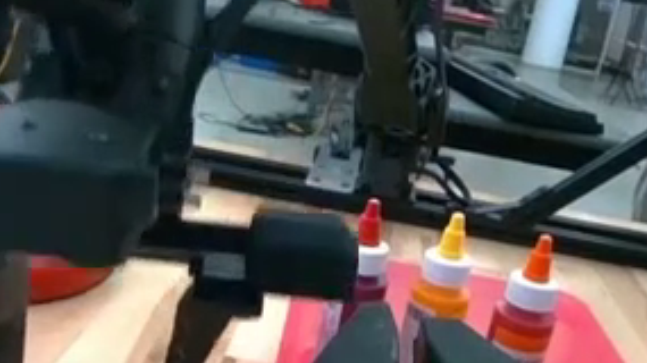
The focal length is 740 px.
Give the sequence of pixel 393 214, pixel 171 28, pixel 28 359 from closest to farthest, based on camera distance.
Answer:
pixel 171 28 < pixel 28 359 < pixel 393 214

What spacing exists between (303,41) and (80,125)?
3.219 ft

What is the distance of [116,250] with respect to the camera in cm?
18.9

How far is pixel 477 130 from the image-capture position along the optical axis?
117.9 cm

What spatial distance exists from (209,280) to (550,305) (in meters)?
0.252

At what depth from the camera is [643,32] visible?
4.215 metres

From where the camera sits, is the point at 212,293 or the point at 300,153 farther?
the point at 300,153

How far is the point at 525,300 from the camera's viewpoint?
1.374ft

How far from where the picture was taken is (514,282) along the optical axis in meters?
0.424

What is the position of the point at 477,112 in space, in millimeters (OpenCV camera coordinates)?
(254, -113, 1207)

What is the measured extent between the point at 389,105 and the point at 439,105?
0.066 m

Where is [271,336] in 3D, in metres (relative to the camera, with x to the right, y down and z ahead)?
(-0.037, 0.111, 0.524)

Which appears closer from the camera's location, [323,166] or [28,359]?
[28,359]

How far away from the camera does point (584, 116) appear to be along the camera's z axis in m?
1.194

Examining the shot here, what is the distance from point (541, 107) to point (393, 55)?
1.924 ft

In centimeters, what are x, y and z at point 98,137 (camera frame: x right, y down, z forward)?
(-5.7, -1.1, 19.0)

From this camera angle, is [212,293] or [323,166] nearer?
[212,293]

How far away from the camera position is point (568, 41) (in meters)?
4.300

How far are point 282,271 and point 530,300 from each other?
0.711 ft

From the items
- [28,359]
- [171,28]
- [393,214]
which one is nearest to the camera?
[171,28]

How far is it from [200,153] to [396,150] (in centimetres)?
24.3

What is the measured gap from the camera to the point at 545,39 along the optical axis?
4319 millimetres

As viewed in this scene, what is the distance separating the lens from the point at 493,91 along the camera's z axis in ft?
4.000
